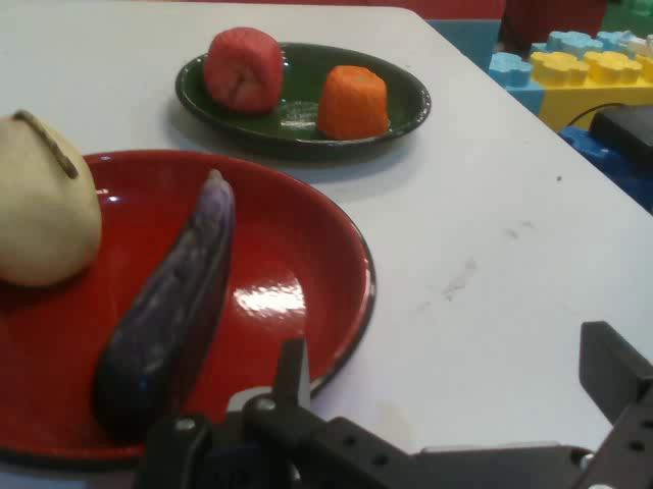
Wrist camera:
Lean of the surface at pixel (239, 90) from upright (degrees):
8
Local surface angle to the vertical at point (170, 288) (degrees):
83
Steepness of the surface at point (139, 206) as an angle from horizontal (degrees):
20
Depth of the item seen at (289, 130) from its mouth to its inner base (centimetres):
3
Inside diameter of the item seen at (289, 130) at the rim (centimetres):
20
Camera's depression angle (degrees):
36
